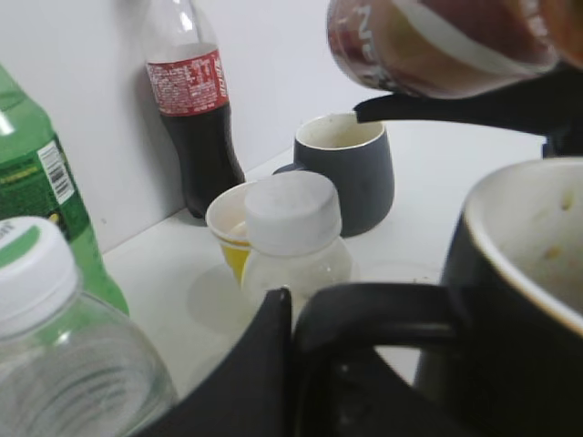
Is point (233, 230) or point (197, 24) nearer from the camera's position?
point (233, 230)

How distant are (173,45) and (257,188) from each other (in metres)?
0.23

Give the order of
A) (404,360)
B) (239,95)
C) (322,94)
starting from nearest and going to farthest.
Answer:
(404,360) → (239,95) → (322,94)

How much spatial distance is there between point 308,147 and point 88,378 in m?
0.26

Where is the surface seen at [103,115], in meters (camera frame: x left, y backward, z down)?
(0.159, -0.381, -0.074)

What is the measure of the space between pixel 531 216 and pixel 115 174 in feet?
1.20

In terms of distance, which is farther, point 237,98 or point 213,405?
point 237,98

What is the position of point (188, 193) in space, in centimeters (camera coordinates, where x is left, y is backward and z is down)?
(9.9, -42.8, -0.9)

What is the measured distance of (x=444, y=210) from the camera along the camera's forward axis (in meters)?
0.40

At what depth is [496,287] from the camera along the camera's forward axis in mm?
73

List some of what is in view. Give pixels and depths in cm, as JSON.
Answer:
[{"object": "dark grey mug", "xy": [351, 174], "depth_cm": 36.0}, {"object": "yellow paper cup", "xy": [235, 233], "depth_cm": 27.7}]

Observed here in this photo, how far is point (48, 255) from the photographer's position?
120mm

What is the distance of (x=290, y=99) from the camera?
541 millimetres

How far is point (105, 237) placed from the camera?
16.10 inches

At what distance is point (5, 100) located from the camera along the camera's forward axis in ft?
0.76

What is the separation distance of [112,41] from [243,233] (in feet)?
0.69

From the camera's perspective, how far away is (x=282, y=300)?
109 mm

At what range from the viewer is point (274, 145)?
543 mm
